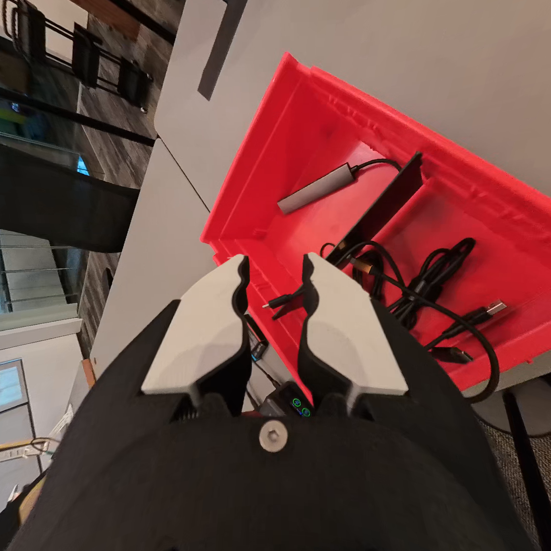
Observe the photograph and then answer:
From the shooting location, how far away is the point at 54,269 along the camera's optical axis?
13.623 feet

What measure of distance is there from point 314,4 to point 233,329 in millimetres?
412

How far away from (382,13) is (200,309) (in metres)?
0.353

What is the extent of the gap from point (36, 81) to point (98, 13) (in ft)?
11.415

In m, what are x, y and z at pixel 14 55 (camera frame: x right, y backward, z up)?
(-3.606, -3.190, 3.040)

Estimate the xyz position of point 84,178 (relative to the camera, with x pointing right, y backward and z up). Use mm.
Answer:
(-623, -756, 318)

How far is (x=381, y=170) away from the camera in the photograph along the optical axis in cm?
25.2

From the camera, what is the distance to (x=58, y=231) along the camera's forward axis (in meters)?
0.933

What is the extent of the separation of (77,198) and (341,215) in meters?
0.956

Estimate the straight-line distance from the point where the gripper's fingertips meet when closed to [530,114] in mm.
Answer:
238

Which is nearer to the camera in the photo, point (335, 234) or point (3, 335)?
point (335, 234)

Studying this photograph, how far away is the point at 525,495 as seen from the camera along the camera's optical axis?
2.363ft

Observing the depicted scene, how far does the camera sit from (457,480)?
4.6 centimetres

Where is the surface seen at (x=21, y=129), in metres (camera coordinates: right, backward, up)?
(-5.036, -4.581, 2.892)

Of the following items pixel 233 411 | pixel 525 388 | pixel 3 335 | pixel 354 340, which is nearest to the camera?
pixel 354 340

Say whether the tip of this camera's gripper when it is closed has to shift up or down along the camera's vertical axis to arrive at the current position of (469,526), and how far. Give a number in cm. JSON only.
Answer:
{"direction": "down", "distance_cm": 5.2}

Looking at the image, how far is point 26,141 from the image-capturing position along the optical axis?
2.832 m

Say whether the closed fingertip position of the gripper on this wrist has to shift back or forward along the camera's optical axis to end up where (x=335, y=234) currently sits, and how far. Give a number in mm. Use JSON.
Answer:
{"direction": "forward", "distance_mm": 151}

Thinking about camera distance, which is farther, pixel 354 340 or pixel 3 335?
pixel 3 335

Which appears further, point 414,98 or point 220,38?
point 220,38

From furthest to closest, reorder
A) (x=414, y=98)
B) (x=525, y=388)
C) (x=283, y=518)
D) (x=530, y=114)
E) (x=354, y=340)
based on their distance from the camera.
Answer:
(x=525, y=388)
(x=414, y=98)
(x=530, y=114)
(x=354, y=340)
(x=283, y=518)

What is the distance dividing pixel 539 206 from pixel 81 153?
4.433 meters

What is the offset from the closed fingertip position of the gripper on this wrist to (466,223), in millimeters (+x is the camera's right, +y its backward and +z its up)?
(175, -69, 37)

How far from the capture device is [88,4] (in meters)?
1.660

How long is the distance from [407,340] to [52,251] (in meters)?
6.325

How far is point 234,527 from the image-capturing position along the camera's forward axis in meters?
0.038

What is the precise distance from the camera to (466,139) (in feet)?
0.686
